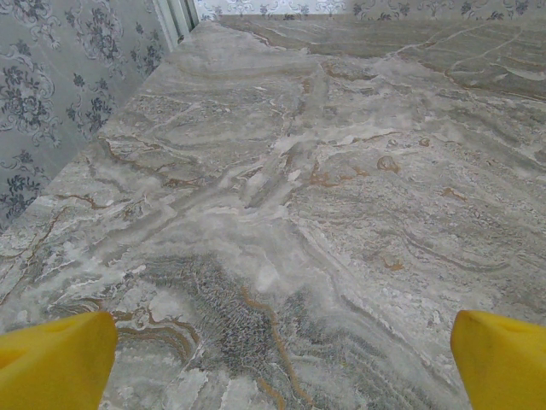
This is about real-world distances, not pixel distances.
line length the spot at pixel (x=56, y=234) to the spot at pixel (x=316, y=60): 10 in.
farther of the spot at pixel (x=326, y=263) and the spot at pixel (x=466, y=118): The spot at pixel (x=466, y=118).
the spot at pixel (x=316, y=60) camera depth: 12 in.
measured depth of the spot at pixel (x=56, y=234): 8 in.
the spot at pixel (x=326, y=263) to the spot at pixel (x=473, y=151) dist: 5 in.
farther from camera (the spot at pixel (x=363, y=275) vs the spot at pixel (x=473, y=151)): The spot at pixel (x=473, y=151).
